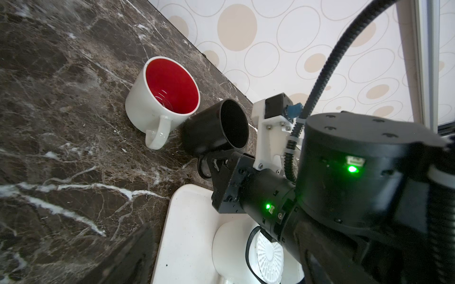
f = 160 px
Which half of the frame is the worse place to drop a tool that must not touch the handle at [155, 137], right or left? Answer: left
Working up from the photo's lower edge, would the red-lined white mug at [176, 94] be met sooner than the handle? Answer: no
